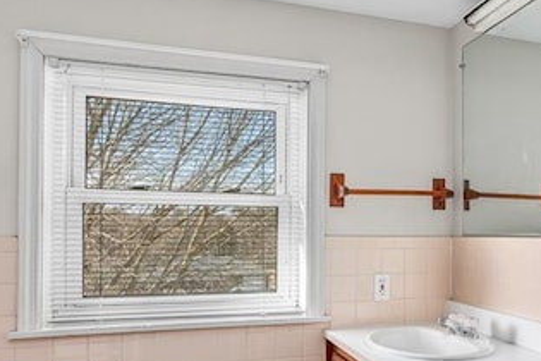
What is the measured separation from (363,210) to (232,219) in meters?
0.54

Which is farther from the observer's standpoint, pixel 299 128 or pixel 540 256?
pixel 299 128

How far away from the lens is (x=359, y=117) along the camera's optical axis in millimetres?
2239

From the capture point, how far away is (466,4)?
2.11 meters

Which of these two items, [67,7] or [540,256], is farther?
[67,7]

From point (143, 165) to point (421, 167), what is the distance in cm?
114

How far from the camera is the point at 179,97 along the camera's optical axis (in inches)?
87.0

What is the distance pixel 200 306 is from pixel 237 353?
0.79 feet

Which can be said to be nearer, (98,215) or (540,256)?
(540,256)

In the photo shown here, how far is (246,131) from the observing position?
2250 millimetres

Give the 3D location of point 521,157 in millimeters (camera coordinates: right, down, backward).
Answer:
(947, -92, -1868)

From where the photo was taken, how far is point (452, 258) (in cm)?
224

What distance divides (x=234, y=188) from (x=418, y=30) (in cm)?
107

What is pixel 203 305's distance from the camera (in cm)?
215

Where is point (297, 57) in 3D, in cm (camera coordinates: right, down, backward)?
(13, -49, -223)

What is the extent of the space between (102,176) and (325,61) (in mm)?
982

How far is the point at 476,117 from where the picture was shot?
2163 millimetres

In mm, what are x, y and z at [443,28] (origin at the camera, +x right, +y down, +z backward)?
(794, -689, -2360)

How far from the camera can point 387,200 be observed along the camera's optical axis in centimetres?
222

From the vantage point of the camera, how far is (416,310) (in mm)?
2195

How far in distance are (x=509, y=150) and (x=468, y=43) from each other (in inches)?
21.8
